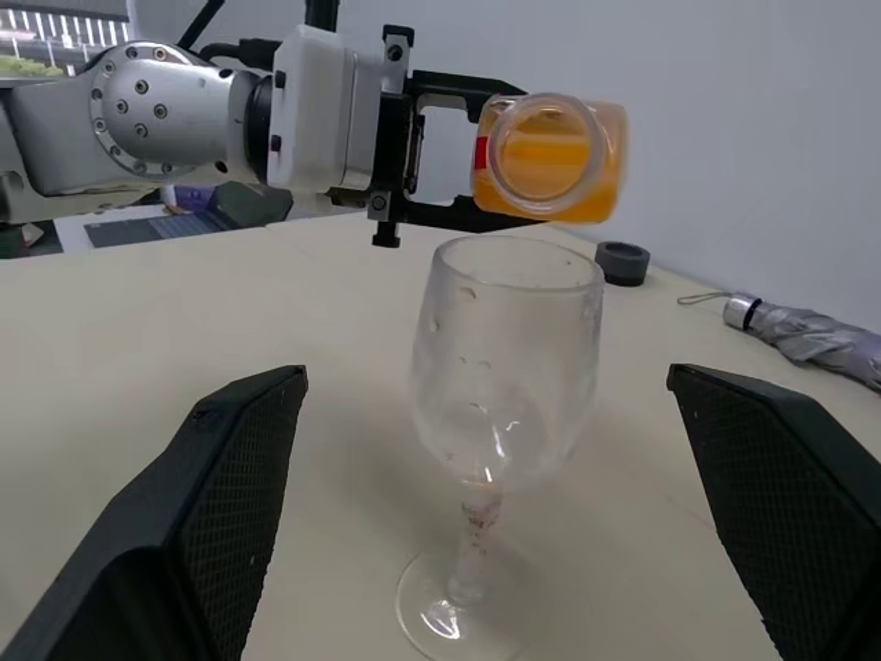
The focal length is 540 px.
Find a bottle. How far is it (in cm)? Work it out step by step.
Pixel: (548, 150)
Edges: (475, 151), (625, 163)
Size in pixels = √((625 − 475)² + (163 − 151)²) = 150 px
Real size ≈ 5.5 cm
Depth = focal length × real size / size in pixels = 540 × 5.5 / 150 = 19.8 cm
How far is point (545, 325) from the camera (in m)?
0.175
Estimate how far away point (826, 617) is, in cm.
6.3
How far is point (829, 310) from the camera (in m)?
0.585
